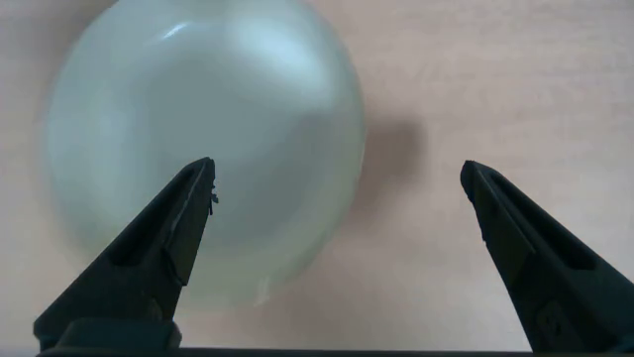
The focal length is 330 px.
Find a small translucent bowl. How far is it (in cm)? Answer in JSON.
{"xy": [198, 129], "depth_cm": 19.0}
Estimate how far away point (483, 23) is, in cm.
18.7
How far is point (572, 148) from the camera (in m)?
0.174
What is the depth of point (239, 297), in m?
0.177
